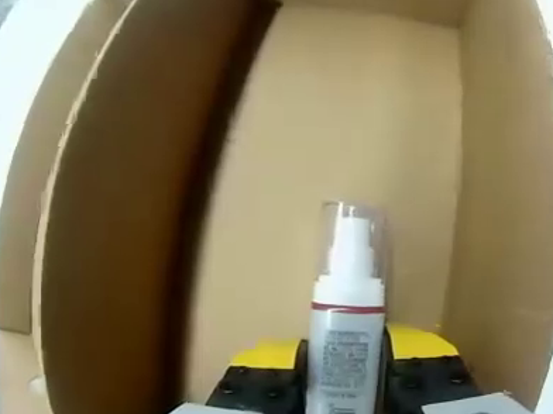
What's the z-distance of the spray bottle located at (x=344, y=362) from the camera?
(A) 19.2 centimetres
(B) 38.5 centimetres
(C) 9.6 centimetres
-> (C)
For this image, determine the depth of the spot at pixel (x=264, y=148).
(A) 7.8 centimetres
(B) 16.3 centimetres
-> (B)
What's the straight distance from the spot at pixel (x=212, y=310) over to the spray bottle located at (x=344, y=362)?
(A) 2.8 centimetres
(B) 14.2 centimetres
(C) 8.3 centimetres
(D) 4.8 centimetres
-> (C)
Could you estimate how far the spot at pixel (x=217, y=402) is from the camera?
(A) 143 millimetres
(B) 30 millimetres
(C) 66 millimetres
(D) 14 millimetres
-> (C)
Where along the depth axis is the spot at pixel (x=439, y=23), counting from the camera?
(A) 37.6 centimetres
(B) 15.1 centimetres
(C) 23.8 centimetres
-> (B)
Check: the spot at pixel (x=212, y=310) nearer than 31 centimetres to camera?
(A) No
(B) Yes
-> (B)
